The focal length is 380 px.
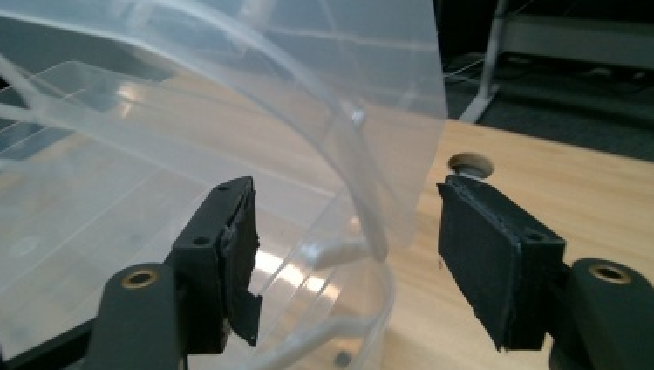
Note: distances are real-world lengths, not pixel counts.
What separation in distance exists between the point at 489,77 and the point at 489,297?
1801 millimetres

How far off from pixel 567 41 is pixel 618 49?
16.3 cm

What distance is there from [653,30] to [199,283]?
69.03 inches

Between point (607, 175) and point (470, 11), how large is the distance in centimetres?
182.6

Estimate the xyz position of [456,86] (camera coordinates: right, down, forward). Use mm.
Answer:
(637, -487, 1876)

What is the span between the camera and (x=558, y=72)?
6.149 feet

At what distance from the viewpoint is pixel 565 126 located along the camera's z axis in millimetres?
1556

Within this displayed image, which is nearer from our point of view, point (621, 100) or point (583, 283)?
point (583, 283)

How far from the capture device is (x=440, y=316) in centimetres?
30.7

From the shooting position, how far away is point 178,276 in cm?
7.1

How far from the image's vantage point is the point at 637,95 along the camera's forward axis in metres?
1.665

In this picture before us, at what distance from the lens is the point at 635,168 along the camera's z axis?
416 mm

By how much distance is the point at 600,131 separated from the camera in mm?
1509

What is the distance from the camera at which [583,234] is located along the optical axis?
356 millimetres

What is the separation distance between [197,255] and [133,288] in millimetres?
12

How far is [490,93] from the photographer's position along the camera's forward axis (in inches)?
68.14

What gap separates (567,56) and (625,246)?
1430 millimetres

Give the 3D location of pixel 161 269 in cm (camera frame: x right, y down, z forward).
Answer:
(-3.0, 1.5, 6.8)

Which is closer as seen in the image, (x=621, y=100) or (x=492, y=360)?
(x=492, y=360)

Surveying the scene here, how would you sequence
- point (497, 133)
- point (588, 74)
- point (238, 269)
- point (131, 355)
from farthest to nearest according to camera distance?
point (588, 74) → point (497, 133) → point (238, 269) → point (131, 355)

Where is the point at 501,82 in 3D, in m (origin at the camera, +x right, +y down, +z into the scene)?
(0.852, -0.499, 1.858)

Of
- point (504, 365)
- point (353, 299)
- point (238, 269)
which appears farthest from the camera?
point (353, 299)

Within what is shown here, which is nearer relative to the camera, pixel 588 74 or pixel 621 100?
pixel 621 100
